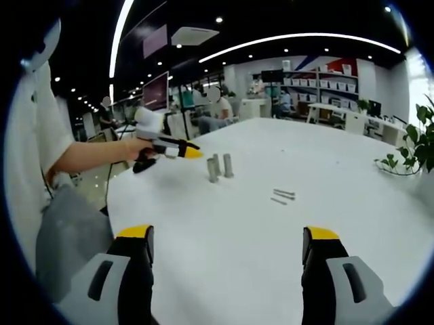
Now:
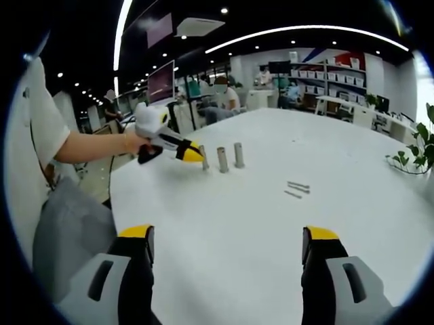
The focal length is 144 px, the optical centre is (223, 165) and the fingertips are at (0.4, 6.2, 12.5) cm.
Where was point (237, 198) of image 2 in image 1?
[226, 206]
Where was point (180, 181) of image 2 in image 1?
[174, 189]
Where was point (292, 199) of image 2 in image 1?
[278, 206]
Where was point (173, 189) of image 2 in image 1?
[167, 196]
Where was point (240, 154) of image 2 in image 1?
[229, 164]
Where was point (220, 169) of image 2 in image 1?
[209, 179]
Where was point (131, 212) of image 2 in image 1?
[129, 217]
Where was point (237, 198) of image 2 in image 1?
[226, 205]
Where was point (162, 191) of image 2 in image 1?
[158, 198]
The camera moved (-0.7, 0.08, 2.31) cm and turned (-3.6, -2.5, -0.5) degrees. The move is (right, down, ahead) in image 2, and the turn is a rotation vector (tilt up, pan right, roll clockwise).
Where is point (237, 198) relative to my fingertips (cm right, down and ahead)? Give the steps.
In image 1: (226, 206)
Lens distortion: small
With the camera's turn undone = (226, 206) rotated by (3.6, 2.5, 0.5) degrees = (232, 196)
Parallax in x = 232 - 237 = -5 px, too small to triangulate
Estimated depth ≈ 28.1 cm
Right of the camera ≈ 2.6 cm
Down from the camera ≈ 6.6 cm
Offset = (right, down, depth) - fingertips = (2.6, 6.6, 28.1) - (0.4, 6.2, 12.5) = (2.2, 0.4, 15.6) cm
Is that point where the fingertips would close? no
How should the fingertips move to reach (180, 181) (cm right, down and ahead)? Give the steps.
In image 1: (174, 189)
Lens distortion: small
With the camera's turn undone = (174, 189) rotated by (3.6, 2.5, 0.5) degrees = (181, 179)
Parallax in y = 179 - 181 = -2 px, too small to triangulate
Estimated depth ≈ 35.6 cm
Right of the camera ≈ -11.1 cm
Down from the camera ≈ 4.2 cm
Offset = (right, down, depth) - fingertips = (-11.1, 4.2, 35.6) - (0.4, 6.2, 12.5) = (-11.5, -2.0, 23.1) cm
Is that point where the fingertips would close? no
